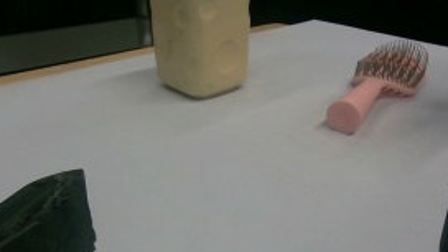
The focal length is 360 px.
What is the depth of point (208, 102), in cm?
37.1
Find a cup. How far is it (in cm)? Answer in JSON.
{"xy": [200, 2], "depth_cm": 31.9}
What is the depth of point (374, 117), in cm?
35.0
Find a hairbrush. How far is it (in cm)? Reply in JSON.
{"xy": [391, 70], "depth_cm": 38.8}
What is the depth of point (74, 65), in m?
0.48
